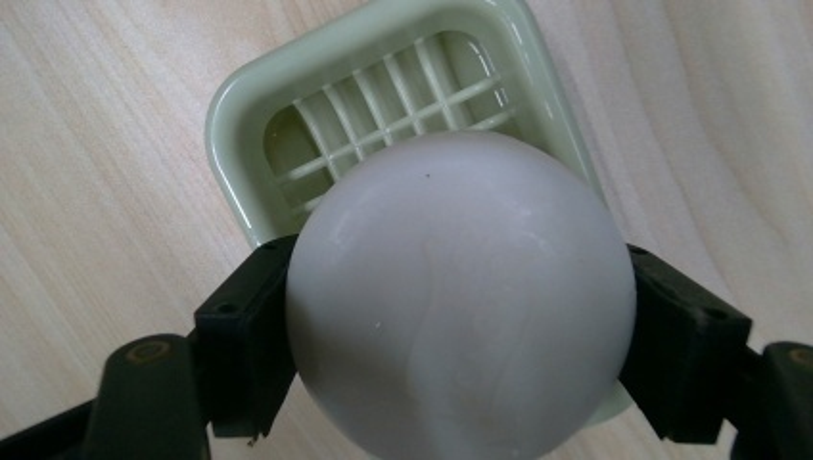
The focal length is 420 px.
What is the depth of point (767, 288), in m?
0.14
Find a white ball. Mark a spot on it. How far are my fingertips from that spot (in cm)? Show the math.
Where the fingertips would meet: pixel (438, 254), depth ≈ 11.2 cm
White ball: pixel (461, 284), depth ≈ 6.7 cm
Forward = object depth - fingertip depth = 6.7 - 11.2 = -4.5 cm
Right of the fingertips ≈ 0.0 cm
Down from the fingertips ≈ 0.2 cm
Straight-line distance = sqrt(forward^2 + right^2 + down^2) = sqrt((-4.5)^2 + 0.0^2 + 0.2^2) = 4.5 cm
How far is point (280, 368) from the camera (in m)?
0.08
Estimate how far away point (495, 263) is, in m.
0.07
